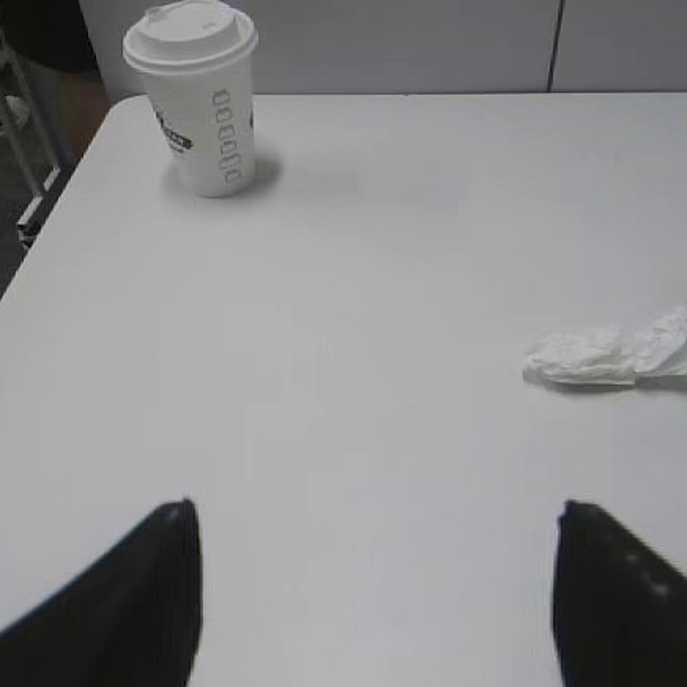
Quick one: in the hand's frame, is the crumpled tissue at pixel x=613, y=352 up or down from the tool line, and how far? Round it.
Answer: Go 9cm down.
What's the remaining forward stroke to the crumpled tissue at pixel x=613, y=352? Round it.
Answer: Approx. 33cm.
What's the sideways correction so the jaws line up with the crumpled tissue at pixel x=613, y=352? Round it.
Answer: It comes to 15cm to the right.
